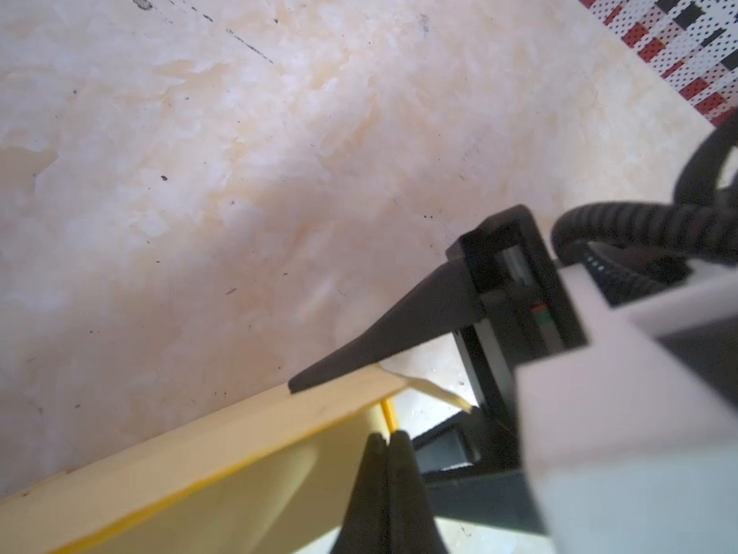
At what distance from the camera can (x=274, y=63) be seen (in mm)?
252

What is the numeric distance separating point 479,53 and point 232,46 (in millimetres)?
227

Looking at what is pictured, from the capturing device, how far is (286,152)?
0.236m

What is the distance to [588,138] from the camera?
30.8 cm

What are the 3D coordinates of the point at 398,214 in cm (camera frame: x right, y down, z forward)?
(2.4, -4.6, 24.4)

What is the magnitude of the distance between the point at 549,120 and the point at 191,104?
1.044ft

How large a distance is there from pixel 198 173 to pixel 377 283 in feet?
0.467

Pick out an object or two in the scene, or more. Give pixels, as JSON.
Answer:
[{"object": "paper box", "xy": [225, 456]}]

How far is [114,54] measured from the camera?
0.746ft

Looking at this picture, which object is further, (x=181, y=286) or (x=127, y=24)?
(x=127, y=24)

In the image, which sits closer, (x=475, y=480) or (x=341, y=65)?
(x=475, y=480)

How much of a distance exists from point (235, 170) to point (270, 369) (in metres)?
0.131

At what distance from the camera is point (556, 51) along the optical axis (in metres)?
0.329

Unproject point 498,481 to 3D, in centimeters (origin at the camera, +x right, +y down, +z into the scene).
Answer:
(4.1, 6.0, 9.7)

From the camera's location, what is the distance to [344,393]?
0.332 feet

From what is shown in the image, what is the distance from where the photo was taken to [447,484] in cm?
10.4

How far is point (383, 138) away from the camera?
25.7cm

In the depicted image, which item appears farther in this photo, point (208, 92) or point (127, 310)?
point (208, 92)
